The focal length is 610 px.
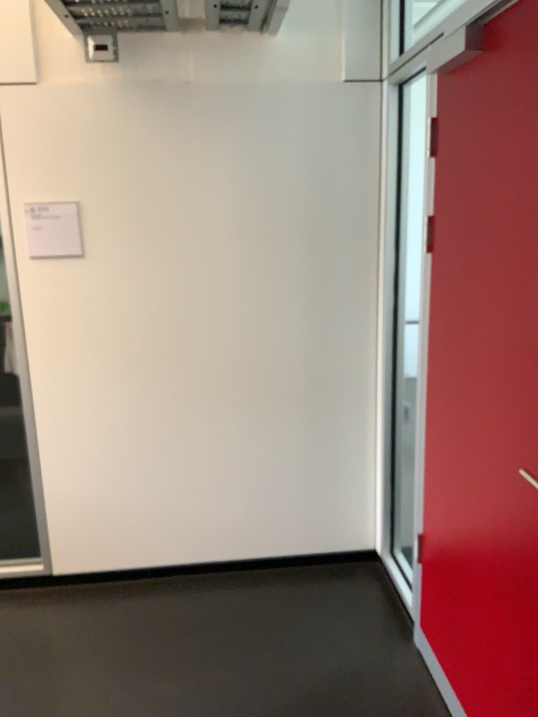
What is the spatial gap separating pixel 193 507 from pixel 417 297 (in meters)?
1.38

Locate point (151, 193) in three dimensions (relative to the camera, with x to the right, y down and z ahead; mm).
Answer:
(-473, -638, 2455)

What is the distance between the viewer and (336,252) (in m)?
2.59

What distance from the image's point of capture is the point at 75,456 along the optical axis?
266 centimetres

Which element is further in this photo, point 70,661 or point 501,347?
point 70,661

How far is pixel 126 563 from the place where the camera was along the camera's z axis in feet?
9.15

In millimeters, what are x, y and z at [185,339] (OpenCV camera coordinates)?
(-355, -50, 2596)

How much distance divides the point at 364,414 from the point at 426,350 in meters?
0.81

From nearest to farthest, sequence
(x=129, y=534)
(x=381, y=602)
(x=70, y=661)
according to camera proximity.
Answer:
1. (x=70, y=661)
2. (x=381, y=602)
3. (x=129, y=534)

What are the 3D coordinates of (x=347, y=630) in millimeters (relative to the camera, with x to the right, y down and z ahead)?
(318, 1117, 2418)

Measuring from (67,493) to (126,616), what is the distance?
585mm

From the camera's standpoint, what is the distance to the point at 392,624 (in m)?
2.43

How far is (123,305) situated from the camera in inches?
99.8

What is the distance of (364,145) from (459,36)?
914 millimetres

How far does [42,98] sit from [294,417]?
65.5 inches

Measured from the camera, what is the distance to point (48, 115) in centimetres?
236

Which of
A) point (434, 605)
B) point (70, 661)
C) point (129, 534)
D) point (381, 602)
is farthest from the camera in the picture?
point (129, 534)

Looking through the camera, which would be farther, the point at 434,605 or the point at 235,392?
the point at 235,392

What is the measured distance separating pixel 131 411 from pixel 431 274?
1.42 meters

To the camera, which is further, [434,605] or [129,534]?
[129,534]

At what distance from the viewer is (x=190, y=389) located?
2646 millimetres

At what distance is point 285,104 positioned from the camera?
2.44 metres

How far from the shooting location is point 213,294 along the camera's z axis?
257 cm
